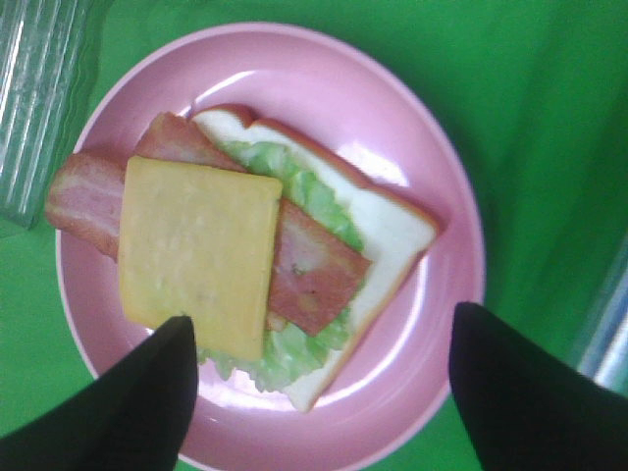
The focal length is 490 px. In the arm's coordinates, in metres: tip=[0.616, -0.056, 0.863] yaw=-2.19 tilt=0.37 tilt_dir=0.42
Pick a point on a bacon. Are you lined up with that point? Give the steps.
Bacon: pixel (319, 272)
Going straight down, the gripper lands at: (381, 250)
Offset right in the image ≈ -0.025 m
Offset up in the image ≈ -0.011 m
Image right, in the arm's axes = (cos(yaw), sin(yaw)) = (cos(-2.19), sin(-2.19)) = (-0.580, -0.814)
Image up, in the arm's axes = (-sin(yaw), cos(yaw)) = (0.814, -0.580)
Move = offset right × image right + offset up × image up = -0.025 × (-0.580, -0.814) + (-0.011) × (0.814, -0.580) = (0.006, 0.027) m
Target = tip + move = (0.616, -0.056) + (0.006, 0.027) = (0.622, -0.029) m
Length of the move = √(0.006² + 0.027²) = 0.028 m
Lined up (within 0.02 m)? 0.028 ≥ 0.02, so no
